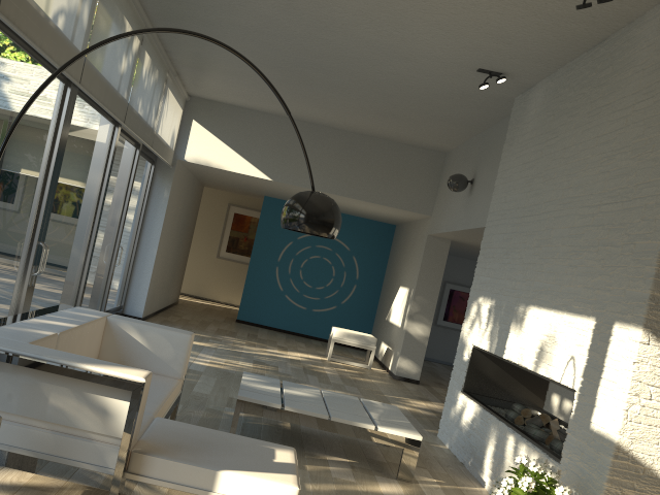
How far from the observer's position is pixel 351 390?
9916 millimetres

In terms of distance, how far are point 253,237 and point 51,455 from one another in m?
15.8

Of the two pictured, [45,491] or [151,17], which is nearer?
[45,491]

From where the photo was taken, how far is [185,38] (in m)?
8.59

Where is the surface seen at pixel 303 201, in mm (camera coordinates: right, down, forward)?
(-120, -206, 4122)

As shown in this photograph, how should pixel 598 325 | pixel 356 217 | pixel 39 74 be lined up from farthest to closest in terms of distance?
pixel 356 217 > pixel 39 74 > pixel 598 325

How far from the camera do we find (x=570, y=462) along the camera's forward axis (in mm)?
4902

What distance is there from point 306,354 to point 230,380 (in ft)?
13.8

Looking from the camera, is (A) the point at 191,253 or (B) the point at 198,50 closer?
(B) the point at 198,50

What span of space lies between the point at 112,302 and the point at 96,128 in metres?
4.26

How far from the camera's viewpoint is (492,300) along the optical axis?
732cm

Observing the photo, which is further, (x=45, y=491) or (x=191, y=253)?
(x=191, y=253)

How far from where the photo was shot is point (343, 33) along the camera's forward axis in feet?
23.7

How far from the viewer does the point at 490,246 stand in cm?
778

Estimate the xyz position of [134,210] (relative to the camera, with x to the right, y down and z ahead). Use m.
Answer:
(-2.44, -0.46, 11.29)

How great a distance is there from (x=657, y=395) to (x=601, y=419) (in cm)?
32

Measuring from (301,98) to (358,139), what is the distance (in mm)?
1830

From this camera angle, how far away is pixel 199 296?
19.2 m

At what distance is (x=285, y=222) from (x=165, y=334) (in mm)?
1686

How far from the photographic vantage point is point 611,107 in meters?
5.60

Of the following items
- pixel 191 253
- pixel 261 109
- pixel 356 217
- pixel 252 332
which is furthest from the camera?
pixel 191 253

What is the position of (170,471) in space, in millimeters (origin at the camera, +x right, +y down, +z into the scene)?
(-624, 879, 3528)

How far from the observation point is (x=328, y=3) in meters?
6.49
